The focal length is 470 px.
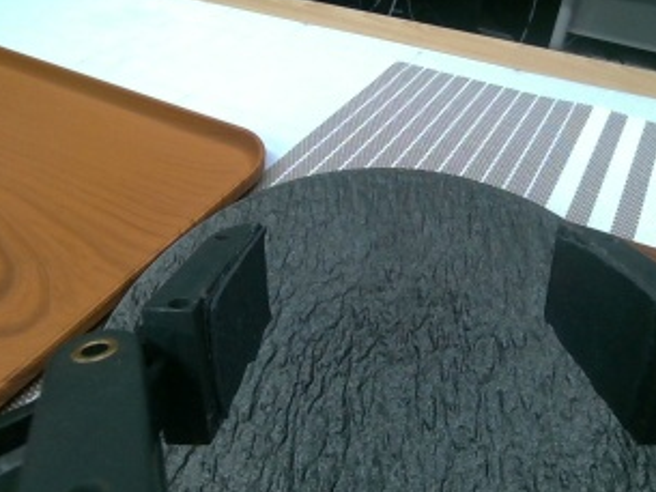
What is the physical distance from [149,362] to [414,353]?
11.8 centimetres

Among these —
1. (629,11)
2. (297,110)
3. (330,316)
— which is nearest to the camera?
(330,316)

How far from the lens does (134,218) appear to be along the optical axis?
0.252m

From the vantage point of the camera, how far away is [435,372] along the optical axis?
0.552 ft

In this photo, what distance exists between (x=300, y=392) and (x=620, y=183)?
0.205 m

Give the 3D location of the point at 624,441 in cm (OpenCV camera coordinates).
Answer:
(9.5, 6.3, 14.0)

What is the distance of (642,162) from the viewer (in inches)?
9.93

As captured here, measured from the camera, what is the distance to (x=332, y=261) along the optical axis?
0.207 metres

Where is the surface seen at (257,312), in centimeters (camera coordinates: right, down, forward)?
(-1.5, 1.4, 10.1)

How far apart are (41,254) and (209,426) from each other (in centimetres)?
20.0

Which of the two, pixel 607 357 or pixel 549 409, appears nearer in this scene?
pixel 607 357

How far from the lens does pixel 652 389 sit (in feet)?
0.234

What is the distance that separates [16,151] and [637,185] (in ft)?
1.203

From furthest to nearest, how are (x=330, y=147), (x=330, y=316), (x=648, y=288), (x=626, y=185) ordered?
(x=330, y=147) > (x=626, y=185) > (x=330, y=316) > (x=648, y=288)

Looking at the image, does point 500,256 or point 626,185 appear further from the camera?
point 626,185

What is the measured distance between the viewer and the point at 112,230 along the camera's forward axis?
0.246m

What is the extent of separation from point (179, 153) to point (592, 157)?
0.245m

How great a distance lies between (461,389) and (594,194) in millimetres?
144

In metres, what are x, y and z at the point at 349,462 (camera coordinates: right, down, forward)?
(0.007, 0.070, 0.149)

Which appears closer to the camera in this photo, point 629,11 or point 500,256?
point 500,256

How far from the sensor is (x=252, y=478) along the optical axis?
147 mm

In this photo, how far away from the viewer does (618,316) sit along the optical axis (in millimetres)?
79

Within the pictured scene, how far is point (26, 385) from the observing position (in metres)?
0.191
